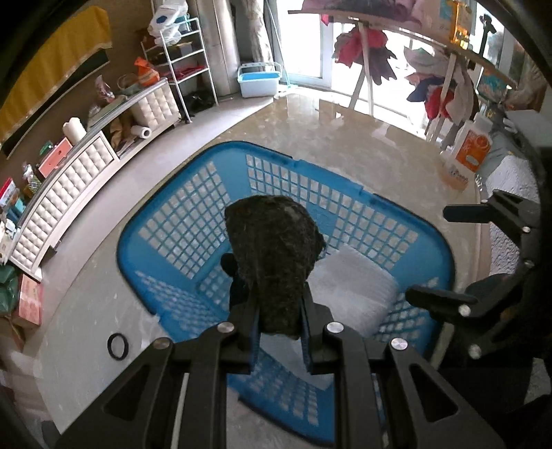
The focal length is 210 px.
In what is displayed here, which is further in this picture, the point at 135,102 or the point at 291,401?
the point at 135,102

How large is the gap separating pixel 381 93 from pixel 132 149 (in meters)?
1.873

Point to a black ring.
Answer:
(117, 346)

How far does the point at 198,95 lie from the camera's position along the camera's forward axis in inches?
51.91

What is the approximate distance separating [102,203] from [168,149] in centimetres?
55.5

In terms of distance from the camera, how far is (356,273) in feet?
0.603

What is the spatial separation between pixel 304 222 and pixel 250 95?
66.95 inches

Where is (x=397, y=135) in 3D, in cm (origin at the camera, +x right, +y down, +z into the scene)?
(28.1, -22.7, 40.6)

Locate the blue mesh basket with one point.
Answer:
(179, 214)

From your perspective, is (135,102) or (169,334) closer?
(169,334)

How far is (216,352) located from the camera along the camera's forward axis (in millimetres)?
62

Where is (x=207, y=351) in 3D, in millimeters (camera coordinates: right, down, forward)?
(-25, 42, 62)

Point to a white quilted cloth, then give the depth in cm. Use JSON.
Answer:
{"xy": [352, 283], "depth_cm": 17.8}

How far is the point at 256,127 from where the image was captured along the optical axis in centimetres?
44.1

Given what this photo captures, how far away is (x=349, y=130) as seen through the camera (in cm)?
41.7

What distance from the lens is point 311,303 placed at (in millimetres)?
98

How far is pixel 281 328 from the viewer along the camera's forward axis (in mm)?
91

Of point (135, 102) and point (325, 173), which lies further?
point (135, 102)

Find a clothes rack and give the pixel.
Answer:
(365, 57)

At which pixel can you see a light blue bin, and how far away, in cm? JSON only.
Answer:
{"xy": [257, 79], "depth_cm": 129.4}

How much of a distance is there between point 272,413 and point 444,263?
5.95 inches

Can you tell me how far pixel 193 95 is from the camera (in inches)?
50.87
